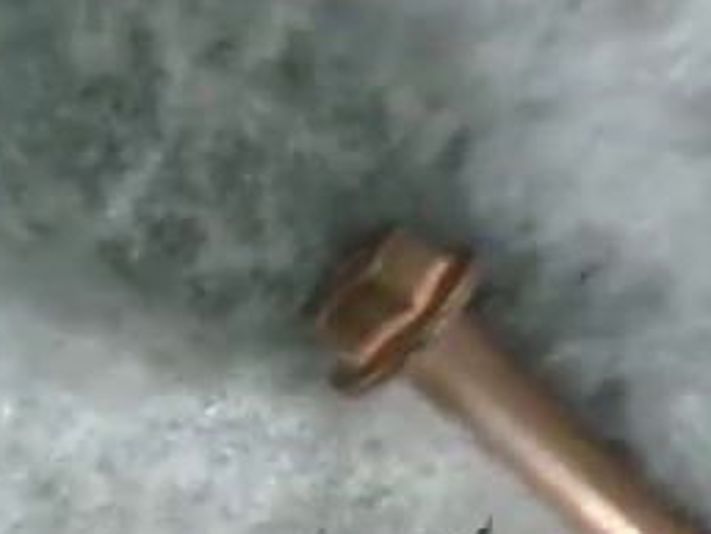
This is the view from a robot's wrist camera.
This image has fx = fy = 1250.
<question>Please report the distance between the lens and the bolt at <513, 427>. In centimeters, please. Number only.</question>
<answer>12.9</answer>
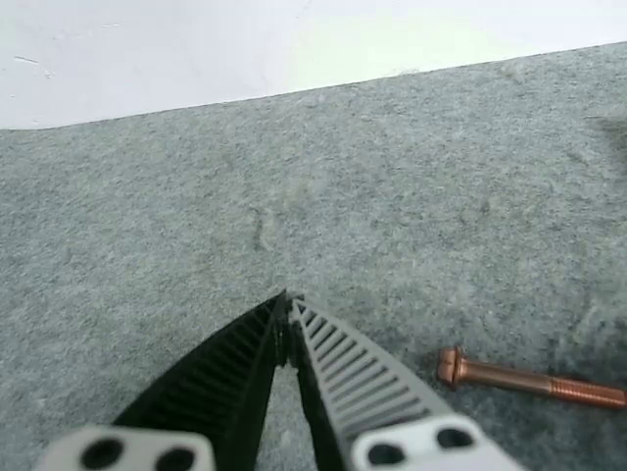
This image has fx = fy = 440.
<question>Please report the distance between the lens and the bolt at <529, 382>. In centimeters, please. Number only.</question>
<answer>17.6</answer>
